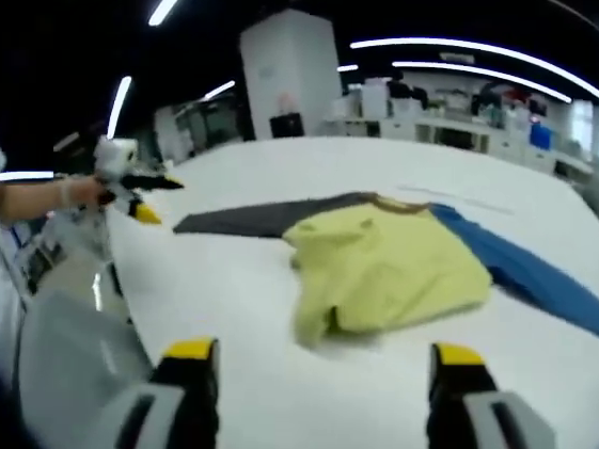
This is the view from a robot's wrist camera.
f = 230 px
In camera coordinates, point 263,192 has a depth of 591 mm.
The camera sees point 404,123 at a depth of 1956 mm.
The photo places the white table at 289,412 at a depth of 141 mm.
Straight-line distance, the white table at 289,412 to point 209,366: 122 mm.
In the real scene, point 188,310 and point 331,418 are separated by 224 mm, point to point.
Relative to the camera, point 166,123 sits at a depth of 4349 mm.
